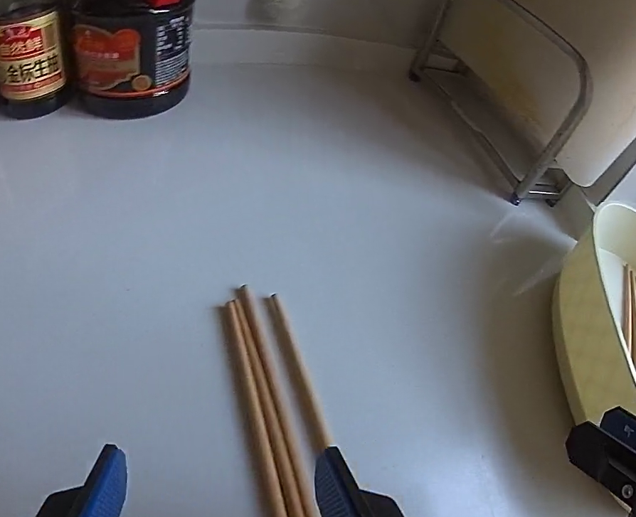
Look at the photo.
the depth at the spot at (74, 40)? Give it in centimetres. 27.8 cm
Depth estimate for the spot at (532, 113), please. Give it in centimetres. 37.6 cm
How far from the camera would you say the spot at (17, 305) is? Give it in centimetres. 20.6 cm
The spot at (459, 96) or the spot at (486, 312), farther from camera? the spot at (459, 96)
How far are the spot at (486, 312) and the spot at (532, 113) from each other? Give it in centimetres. 21.3 cm
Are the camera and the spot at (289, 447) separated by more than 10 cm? yes
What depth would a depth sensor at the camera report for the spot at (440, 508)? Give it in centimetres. 21.1 cm
